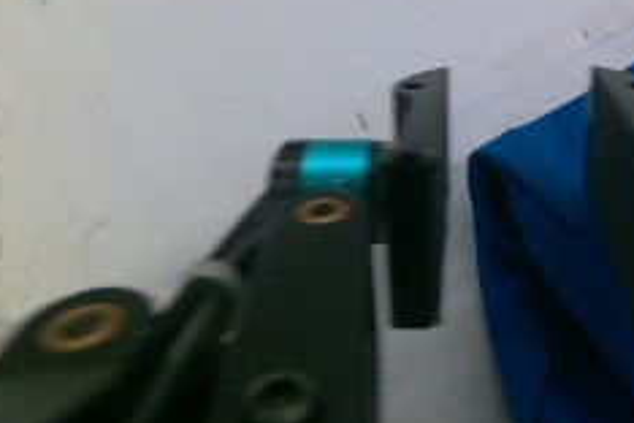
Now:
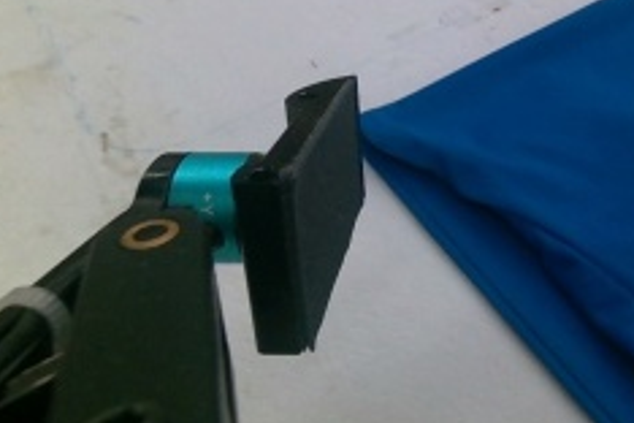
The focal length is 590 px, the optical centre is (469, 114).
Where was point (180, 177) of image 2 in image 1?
on the gripper
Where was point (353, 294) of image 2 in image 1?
out of view
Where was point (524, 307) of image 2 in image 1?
out of view
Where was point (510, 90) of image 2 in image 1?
out of view
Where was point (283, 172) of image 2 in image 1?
on the gripper
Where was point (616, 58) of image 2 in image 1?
out of view
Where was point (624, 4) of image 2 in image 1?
out of view
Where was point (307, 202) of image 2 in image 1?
on the gripper
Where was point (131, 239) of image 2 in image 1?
on the gripper
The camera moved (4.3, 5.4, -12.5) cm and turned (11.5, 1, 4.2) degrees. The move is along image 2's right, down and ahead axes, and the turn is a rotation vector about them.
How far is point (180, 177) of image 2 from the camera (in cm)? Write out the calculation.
Match in image 1: it moves with the camera, so can't triangulate
Depth ≈ 8.3 cm
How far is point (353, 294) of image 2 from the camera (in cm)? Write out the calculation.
Match in image 1: out of view, so can't triangulate
Depth ≈ 19.0 cm
